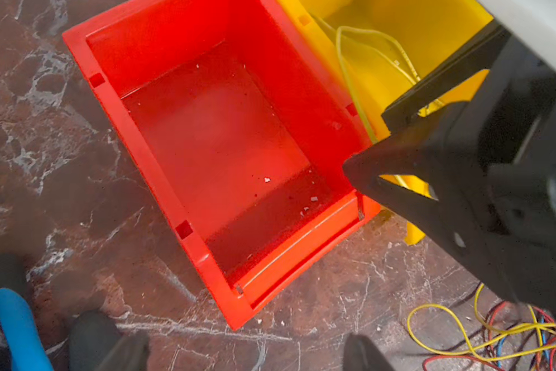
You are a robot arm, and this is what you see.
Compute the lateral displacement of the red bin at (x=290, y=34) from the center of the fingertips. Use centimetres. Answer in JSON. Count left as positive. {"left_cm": -2.7}
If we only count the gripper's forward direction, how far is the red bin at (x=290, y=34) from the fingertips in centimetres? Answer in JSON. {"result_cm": 16.6}
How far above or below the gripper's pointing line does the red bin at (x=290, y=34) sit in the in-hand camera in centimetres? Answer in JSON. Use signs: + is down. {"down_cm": -4.0}
